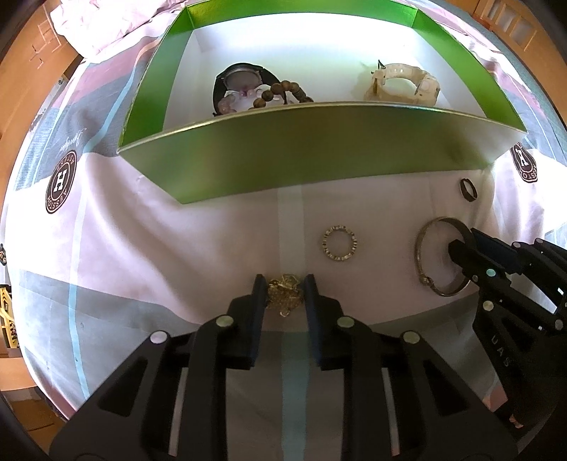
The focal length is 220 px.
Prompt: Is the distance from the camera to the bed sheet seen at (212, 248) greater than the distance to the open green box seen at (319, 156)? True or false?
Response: true

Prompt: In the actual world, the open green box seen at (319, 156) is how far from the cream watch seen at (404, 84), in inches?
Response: approximately 6.6in

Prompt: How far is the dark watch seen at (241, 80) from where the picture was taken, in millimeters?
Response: approximately 148mm

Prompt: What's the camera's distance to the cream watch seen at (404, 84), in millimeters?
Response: approximately 169mm

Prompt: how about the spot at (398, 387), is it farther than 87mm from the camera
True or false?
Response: false

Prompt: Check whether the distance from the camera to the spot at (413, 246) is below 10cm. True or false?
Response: false

